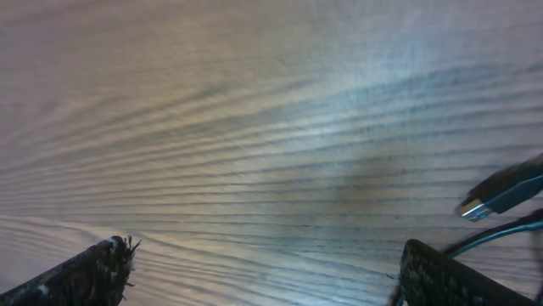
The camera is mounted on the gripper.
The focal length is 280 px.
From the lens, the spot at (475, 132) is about 6.1 in away.
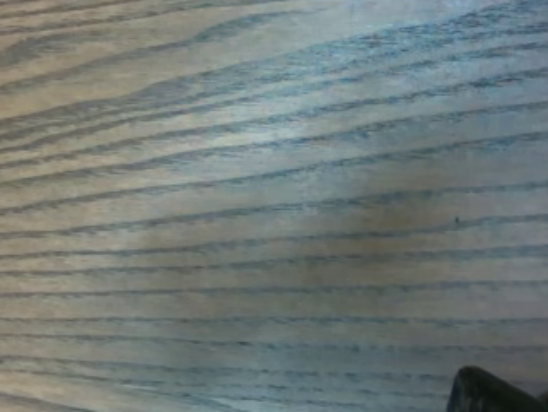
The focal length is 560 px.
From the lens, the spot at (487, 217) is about 6.3 in away.
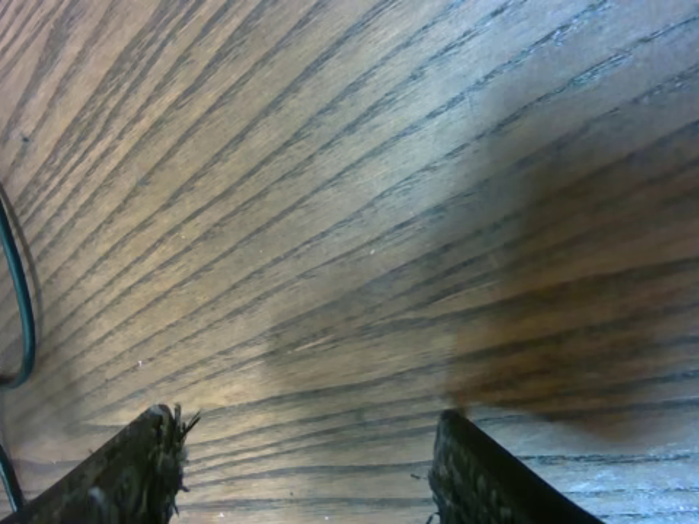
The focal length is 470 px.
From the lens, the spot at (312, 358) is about 4.8 in away.
